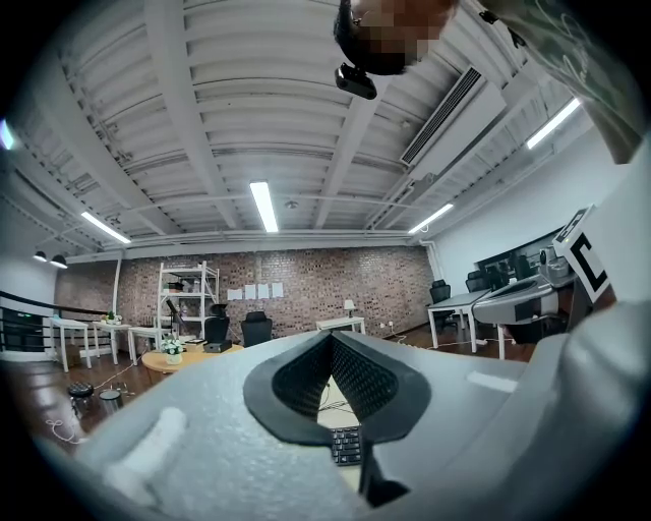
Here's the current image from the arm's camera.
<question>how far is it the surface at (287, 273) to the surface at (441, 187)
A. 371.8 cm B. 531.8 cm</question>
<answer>A</answer>
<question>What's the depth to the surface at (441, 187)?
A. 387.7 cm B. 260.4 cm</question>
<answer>B</answer>
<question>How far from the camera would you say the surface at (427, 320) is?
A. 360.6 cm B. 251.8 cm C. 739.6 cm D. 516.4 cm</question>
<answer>A</answer>
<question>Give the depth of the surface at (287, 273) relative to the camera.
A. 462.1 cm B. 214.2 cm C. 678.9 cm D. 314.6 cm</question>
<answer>D</answer>
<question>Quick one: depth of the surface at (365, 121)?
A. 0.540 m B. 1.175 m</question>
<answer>B</answer>
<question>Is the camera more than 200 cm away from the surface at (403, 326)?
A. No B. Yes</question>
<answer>B</answer>
